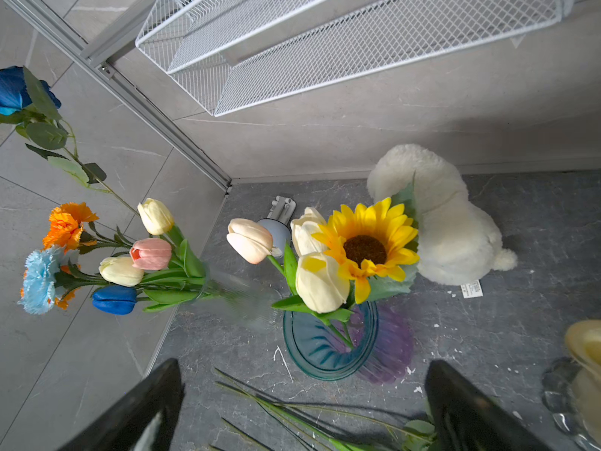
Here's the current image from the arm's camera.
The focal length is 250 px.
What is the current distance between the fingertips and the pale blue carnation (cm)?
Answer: 32.9
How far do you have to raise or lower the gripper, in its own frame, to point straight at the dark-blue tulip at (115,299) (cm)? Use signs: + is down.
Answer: 11.2
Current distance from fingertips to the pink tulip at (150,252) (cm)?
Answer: 25.8
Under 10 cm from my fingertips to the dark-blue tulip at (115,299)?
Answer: no
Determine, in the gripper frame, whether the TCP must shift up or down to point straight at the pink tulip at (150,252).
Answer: down
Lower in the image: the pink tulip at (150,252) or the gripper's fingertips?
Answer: the gripper's fingertips
